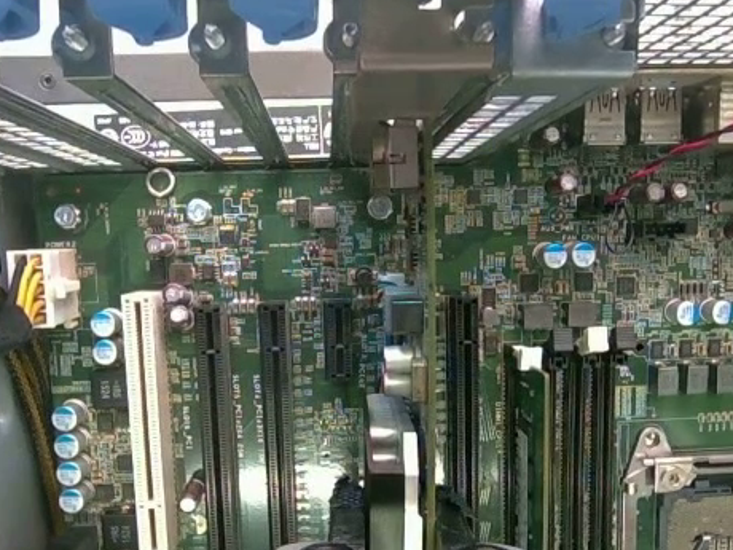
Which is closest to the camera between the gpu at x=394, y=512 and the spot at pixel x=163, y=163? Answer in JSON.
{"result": "gpu at x=394, y=512"}

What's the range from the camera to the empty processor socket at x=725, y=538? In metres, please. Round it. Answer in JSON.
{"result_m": 0.22}

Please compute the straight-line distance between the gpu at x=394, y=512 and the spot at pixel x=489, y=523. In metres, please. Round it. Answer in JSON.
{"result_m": 0.10}

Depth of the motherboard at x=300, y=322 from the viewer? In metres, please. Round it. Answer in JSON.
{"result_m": 0.21}

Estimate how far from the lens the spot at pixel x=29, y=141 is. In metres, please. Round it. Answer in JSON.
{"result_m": 0.14}

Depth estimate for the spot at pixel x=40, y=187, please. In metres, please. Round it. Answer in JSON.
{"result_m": 0.20}

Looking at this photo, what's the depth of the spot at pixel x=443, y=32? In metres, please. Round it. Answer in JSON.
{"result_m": 0.10}

